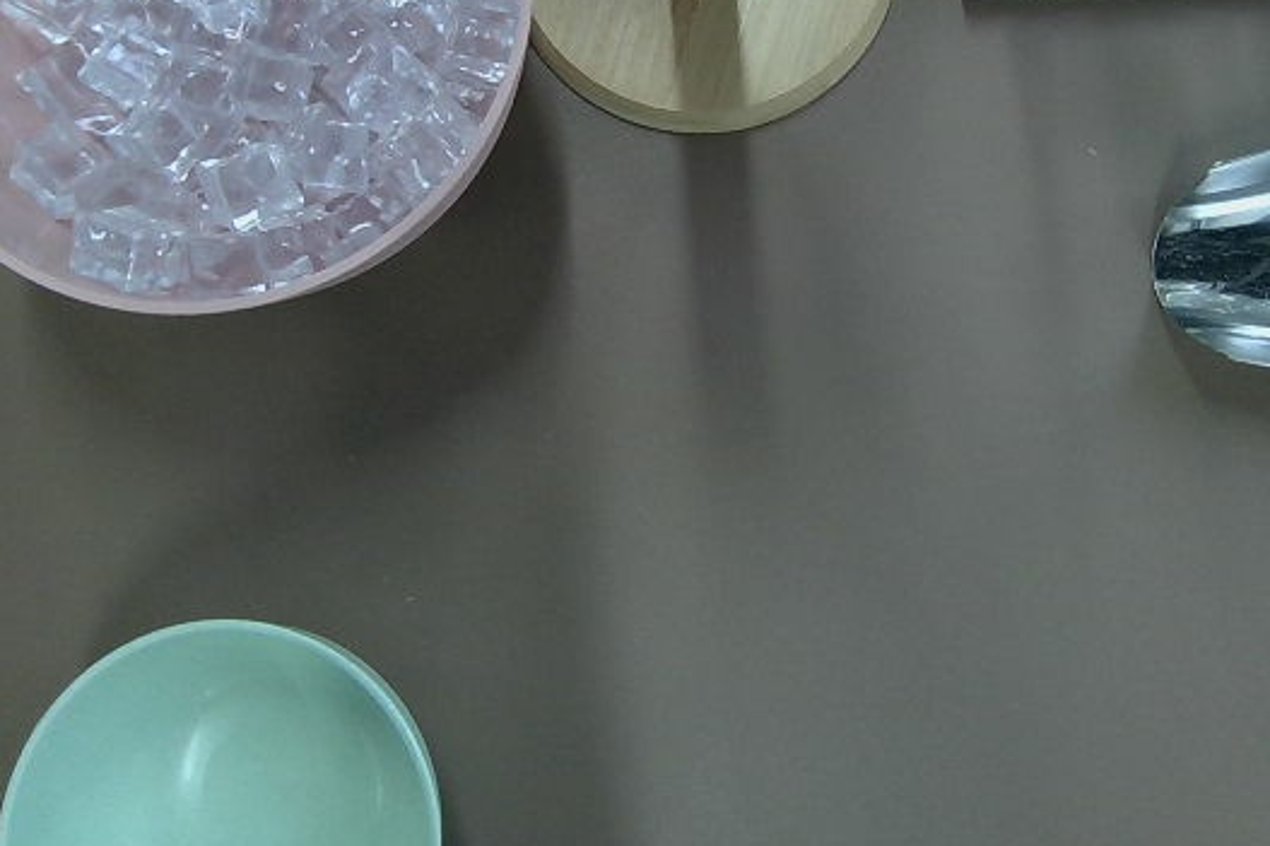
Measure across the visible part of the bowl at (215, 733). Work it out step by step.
Real size ~ 12.3 cm
Edges: (30, 736), (420, 736)
Apparent size = 420 - 30 = 390 px
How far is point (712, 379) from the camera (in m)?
0.410
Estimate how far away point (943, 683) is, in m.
0.393
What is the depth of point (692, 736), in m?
0.393
